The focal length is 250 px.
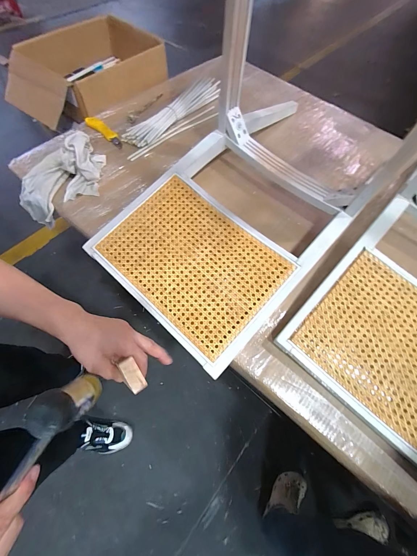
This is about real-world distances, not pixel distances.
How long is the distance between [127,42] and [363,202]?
1.125 m

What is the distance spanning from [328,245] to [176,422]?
0.987m

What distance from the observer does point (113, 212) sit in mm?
662

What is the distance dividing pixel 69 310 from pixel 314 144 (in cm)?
89.9

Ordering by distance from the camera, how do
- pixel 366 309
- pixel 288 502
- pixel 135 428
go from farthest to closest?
pixel 135 428 > pixel 288 502 > pixel 366 309

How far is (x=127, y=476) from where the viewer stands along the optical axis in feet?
3.349

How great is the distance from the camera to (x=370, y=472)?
0.447m

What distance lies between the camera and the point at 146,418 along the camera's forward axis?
1114 mm

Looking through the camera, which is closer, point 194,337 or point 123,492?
point 194,337

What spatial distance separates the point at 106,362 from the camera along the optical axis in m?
0.400

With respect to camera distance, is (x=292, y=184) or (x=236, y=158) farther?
(x=236, y=158)

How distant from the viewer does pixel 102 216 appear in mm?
661

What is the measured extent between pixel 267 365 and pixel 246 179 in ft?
1.762

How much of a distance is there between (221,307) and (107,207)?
419 millimetres

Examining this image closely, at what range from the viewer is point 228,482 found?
3.272 feet

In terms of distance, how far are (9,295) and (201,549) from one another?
3.840 feet

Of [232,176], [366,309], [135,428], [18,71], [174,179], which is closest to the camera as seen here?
[366,309]

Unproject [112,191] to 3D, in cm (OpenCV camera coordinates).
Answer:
(-26.9, -24.4, 69.7)

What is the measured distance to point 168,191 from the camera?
2.067ft

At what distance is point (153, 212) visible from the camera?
0.614 meters

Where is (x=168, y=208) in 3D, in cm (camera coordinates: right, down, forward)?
(-10.0, -17.3, 61.6)

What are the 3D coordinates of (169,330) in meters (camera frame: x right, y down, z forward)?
(-0.084, 0.113, 0.536)

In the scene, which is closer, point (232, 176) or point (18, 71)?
point (232, 176)
